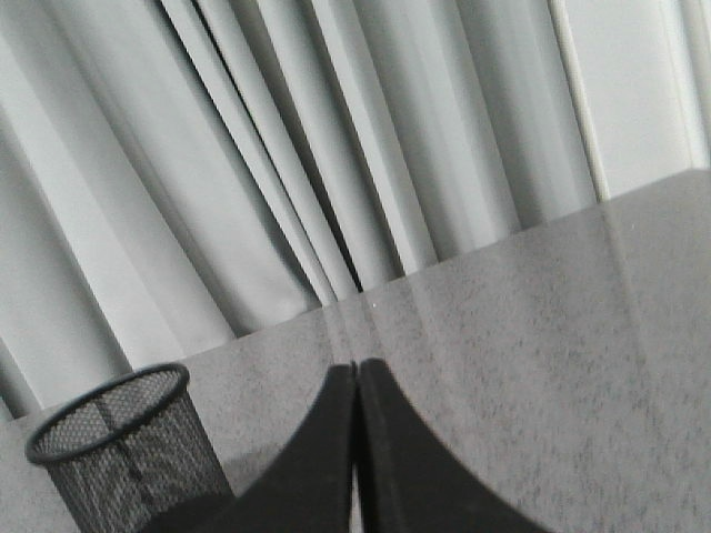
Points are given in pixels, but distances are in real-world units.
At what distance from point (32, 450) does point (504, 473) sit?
24.8cm

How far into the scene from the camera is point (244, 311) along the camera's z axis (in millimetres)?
713

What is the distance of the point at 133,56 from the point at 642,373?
1.988ft

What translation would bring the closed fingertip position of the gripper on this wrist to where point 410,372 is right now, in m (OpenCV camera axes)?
(0.040, 0.062, 0.315)

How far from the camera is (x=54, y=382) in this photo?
66.0 cm

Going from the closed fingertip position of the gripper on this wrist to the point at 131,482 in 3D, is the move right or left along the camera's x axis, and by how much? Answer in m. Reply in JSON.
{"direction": "left", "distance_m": 0.117}

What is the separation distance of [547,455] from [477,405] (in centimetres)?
7.0

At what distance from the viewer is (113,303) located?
65.4 cm

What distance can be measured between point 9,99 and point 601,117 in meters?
0.691

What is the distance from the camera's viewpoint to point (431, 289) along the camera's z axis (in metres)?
0.598

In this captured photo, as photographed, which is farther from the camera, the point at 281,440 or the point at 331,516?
the point at 281,440

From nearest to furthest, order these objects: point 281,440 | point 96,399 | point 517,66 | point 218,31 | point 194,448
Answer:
point 194,448 < point 96,399 < point 281,440 < point 218,31 < point 517,66

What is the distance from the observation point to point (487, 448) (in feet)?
1.023

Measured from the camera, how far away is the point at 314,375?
488mm

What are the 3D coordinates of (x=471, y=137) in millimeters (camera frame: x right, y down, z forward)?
(139, -146, 676)

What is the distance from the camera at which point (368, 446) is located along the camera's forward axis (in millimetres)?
84

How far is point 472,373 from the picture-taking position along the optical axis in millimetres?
396

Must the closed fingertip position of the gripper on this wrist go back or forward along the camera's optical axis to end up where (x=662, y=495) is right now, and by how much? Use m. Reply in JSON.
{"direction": "forward", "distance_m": 0.122}

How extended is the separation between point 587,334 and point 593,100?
0.404 meters

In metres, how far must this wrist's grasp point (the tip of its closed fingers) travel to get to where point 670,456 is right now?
0.212

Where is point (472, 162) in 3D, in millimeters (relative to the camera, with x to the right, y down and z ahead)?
(142, -116, 684)

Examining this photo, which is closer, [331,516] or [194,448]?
[331,516]

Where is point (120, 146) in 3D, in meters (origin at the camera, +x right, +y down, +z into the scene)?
(-0.281, -0.128, 0.643)

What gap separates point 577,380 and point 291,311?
0.432m

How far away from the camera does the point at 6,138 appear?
2.049 feet

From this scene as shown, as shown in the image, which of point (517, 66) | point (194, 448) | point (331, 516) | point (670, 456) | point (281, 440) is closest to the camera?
point (331, 516)

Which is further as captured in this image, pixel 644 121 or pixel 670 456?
pixel 644 121
